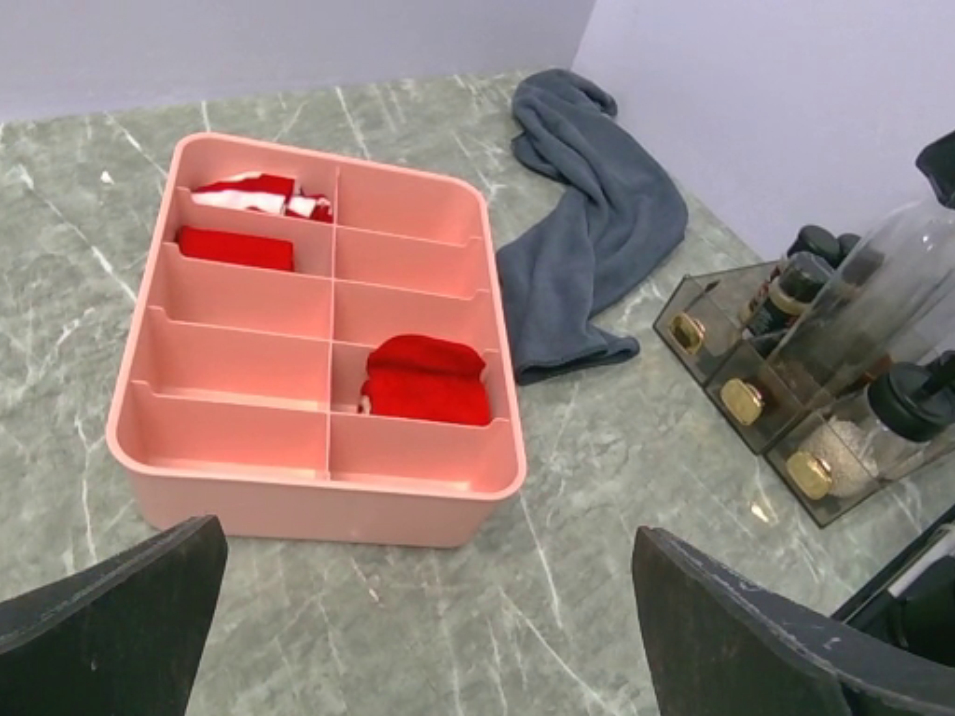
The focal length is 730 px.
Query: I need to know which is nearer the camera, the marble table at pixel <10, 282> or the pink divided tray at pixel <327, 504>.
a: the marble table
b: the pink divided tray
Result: b
